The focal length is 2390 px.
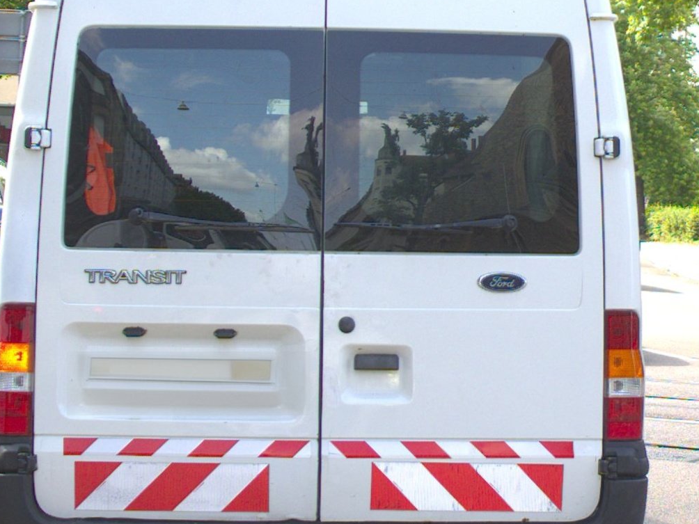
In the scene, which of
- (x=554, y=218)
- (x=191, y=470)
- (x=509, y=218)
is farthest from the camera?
(x=509, y=218)

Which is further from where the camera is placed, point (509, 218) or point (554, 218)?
point (509, 218)

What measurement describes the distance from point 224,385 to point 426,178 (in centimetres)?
270

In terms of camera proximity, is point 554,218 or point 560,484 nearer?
point 560,484

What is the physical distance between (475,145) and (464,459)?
281 centimetres

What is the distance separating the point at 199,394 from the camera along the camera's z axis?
6838 mm

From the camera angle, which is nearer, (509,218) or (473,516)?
(473,516)

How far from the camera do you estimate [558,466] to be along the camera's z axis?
6.82 meters

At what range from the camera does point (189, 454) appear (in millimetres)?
6772

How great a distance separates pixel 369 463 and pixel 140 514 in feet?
2.16

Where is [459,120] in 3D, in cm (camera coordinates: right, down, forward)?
(43, -55, 934)

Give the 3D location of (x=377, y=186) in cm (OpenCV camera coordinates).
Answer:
(11, -30, 935)

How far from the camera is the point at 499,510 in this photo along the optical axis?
6765mm

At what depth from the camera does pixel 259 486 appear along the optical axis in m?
6.75

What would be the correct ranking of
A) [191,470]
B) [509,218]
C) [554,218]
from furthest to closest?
[509,218], [554,218], [191,470]

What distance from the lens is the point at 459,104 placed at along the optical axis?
9.32 meters

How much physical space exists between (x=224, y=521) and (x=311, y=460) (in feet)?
0.98

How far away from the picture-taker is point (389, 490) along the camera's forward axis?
6810 millimetres

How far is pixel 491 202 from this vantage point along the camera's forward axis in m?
9.37

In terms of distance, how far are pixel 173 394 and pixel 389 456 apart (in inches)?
25.0

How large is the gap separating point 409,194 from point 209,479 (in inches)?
110

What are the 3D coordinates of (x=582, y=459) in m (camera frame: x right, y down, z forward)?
(0.66, 0.56, 6.78)

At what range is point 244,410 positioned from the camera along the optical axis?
6.77m
